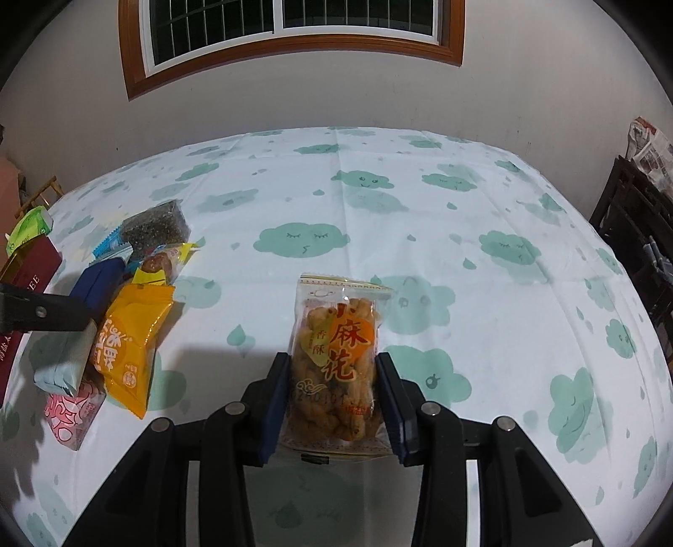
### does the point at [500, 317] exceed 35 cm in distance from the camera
No

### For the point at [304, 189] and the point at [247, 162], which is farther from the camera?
point at [247, 162]

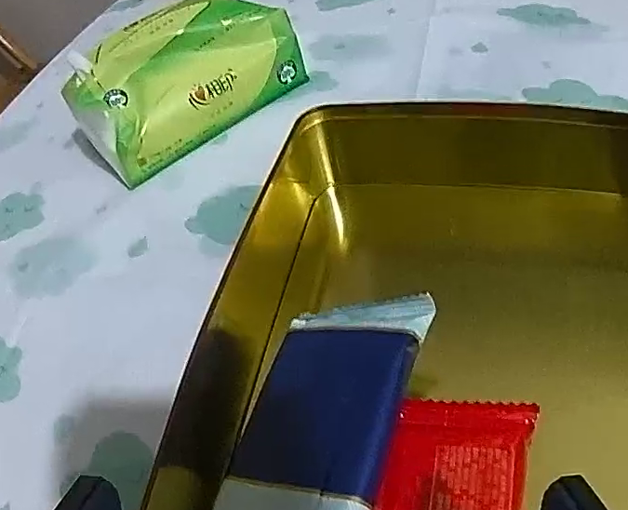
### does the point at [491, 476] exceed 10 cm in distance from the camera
Yes

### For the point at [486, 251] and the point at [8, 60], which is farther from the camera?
point at [8, 60]

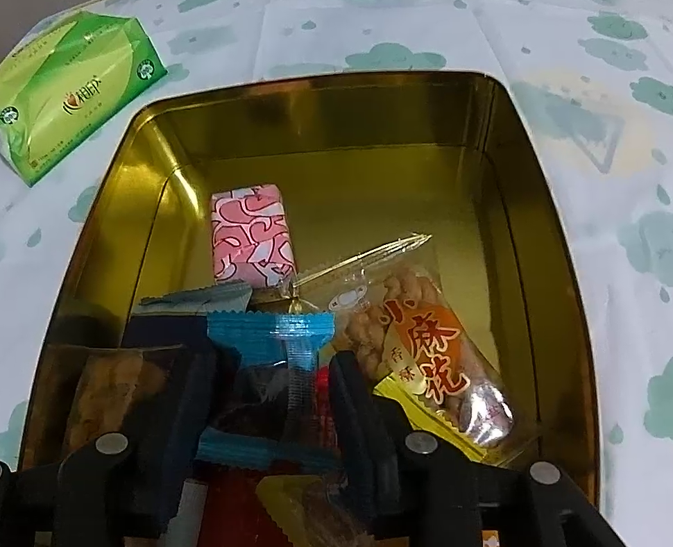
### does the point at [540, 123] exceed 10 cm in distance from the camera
Yes

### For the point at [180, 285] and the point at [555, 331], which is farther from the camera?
point at [180, 285]

